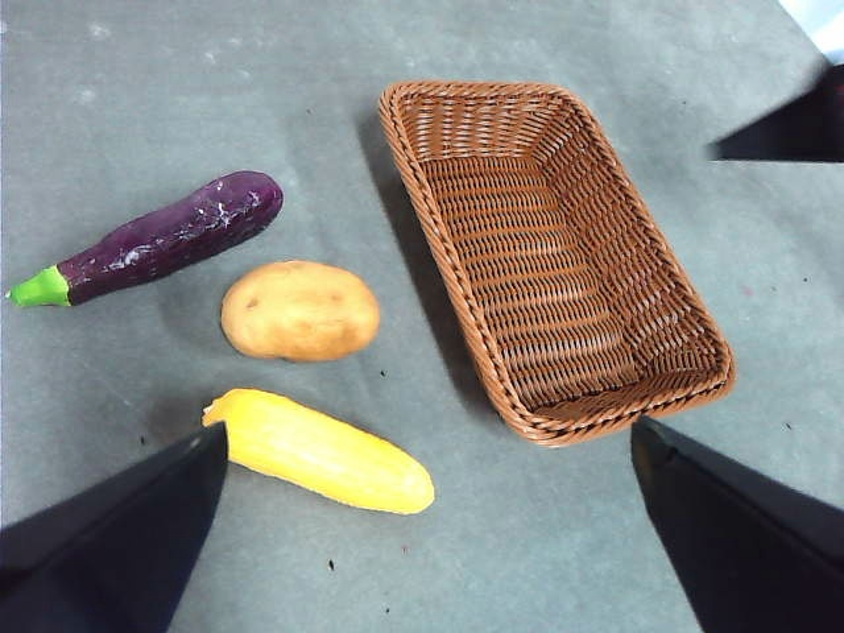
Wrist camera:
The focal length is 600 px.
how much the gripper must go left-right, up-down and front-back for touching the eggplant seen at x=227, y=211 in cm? Left 13.0 cm, up 0.1 cm, forward 26.7 cm.
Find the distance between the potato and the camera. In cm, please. About 34.3 cm.
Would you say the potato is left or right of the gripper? Left.
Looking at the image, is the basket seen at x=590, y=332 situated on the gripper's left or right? Right.
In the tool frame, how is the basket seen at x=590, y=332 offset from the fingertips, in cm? Right 12.4 cm, down 10.4 cm, forward 32.2 cm.
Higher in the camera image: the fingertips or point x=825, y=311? Point x=825, y=311.
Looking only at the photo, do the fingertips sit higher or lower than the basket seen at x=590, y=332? Lower.
